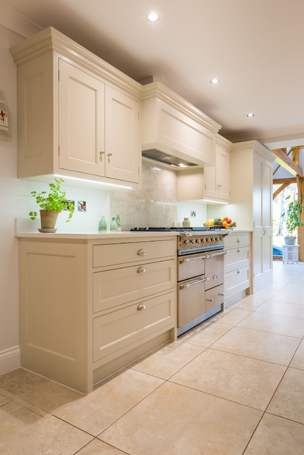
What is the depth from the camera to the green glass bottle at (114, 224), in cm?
289.8
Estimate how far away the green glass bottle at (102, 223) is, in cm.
273.6
